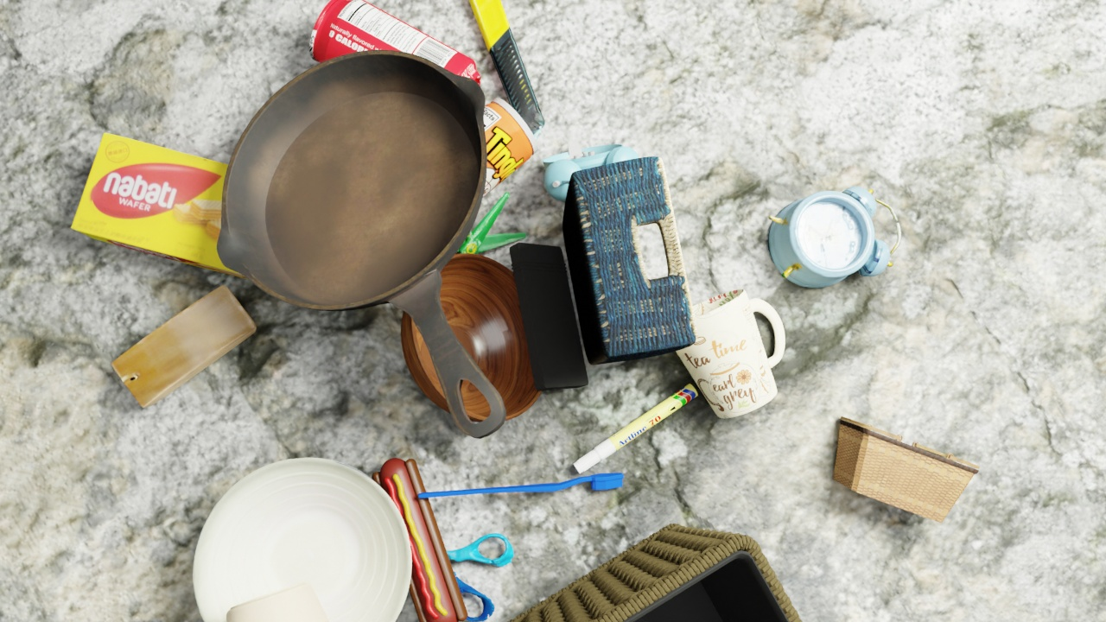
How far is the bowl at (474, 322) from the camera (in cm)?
69.2
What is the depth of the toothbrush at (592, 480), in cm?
70.5
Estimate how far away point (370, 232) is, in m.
0.604
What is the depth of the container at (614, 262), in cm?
65.9
